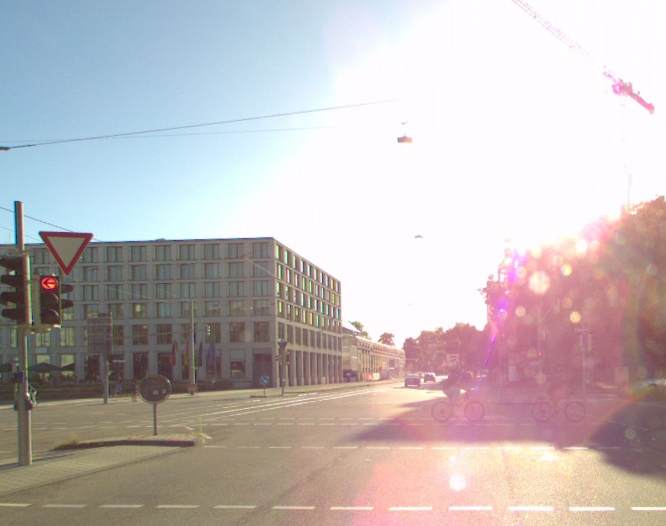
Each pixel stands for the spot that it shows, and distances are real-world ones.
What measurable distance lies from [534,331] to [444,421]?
32.0 meters

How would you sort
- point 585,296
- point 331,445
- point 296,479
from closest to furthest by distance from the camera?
point 296,479, point 331,445, point 585,296

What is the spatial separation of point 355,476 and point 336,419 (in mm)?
10264

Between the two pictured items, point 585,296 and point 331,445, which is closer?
point 331,445

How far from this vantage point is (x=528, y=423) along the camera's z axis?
14.9 m

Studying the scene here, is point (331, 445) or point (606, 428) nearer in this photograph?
point (331, 445)

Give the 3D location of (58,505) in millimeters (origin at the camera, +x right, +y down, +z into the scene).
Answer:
(-3219, 2933, 7203)

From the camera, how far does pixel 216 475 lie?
8.66 m

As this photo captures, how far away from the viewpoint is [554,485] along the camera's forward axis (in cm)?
650

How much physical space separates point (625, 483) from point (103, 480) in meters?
7.71

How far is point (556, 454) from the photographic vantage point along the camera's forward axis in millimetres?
9223

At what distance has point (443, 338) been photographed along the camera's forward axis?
74447 mm

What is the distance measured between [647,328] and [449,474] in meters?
37.7

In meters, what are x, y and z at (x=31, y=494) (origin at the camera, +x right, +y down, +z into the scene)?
(-3.81, 3.05, 7.90)

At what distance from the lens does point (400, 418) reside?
58.1ft

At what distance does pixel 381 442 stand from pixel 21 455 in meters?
7.11

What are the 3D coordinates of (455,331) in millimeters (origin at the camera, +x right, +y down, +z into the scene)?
(17648, 9317, 76547)

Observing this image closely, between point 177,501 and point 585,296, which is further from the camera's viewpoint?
point 585,296

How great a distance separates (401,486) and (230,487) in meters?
2.32

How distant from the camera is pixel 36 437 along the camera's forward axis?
16838 mm

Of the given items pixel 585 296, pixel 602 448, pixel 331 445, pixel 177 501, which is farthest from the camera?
pixel 585 296

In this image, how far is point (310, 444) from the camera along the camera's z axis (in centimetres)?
1200

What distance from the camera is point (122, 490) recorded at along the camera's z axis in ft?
25.9
